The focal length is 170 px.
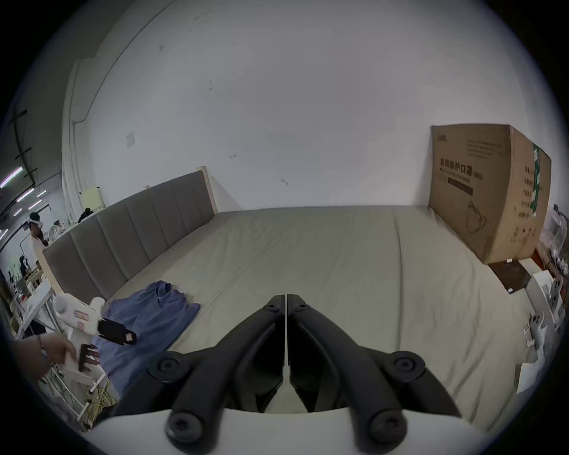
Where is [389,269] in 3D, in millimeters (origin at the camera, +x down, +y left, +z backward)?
(125, -317, -434)

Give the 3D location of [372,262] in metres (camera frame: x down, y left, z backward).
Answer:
(0.110, -0.277, -0.477)

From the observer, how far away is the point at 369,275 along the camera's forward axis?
1.427ft

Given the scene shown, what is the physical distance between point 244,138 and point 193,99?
57.3cm

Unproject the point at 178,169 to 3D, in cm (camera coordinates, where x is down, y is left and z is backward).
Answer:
(-49.6, 89.4, -119.1)

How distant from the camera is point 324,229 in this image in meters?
0.733

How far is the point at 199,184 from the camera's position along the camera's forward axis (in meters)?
1.062

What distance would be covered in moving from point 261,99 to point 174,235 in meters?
0.952

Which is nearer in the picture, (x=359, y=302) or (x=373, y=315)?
(x=373, y=315)

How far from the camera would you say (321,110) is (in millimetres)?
761

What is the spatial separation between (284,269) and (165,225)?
28.79 inches

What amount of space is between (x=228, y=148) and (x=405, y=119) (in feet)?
3.635

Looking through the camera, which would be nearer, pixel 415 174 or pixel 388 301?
pixel 388 301

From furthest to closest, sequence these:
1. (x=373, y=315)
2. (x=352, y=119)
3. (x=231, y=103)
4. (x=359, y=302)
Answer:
(x=231, y=103) > (x=352, y=119) > (x=359, y=302) > (x=373, y=315)

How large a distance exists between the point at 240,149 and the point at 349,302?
1031mm

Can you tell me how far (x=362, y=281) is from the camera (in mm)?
419

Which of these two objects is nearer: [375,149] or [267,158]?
[375,149]

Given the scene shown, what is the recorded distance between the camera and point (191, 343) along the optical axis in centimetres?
30.4

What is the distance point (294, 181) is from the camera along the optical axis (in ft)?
3.269

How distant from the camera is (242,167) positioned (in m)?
1.045

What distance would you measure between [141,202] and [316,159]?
0.976 metres

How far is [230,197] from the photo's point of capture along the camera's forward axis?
1178 millimetres

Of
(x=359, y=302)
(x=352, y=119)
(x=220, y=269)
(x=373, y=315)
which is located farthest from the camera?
(x=352, y=119)
